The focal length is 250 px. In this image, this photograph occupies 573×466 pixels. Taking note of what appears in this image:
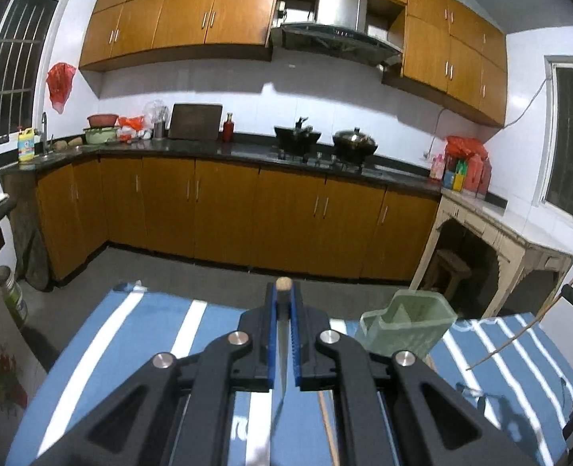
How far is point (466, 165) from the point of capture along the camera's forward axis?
5.222ft

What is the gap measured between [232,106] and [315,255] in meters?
1.27

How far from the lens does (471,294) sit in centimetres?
131.6

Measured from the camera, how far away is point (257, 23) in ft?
3.66

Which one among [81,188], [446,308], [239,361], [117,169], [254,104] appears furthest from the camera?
[254,104]

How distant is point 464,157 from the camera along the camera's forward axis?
1.59 meters

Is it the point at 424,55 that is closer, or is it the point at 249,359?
the point at 249,359

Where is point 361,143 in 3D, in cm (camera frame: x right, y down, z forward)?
(48.7, -57.6, 144.7)

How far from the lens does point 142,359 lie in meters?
0.29

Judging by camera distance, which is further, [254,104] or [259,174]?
[254,104]

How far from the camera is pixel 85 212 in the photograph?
1.21 meters

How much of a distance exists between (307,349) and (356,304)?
1.51 meters

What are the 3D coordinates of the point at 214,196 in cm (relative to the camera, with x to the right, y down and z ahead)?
(-42.4, -21.5, 139.0)

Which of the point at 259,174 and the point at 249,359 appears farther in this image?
the point at 259,174

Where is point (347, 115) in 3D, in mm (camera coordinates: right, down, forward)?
(481, -910, 1706)

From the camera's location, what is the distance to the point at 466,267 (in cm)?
113.3

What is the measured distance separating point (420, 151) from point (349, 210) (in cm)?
103.0

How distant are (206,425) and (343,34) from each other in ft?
5.48

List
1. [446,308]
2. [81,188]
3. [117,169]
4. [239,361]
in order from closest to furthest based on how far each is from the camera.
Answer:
[239,361] < [446,308] < [81,188] < [117,169]

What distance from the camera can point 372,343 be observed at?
272 mm

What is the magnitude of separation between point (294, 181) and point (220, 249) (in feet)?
2.14

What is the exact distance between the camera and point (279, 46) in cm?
147.8

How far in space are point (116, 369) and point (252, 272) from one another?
1393mm
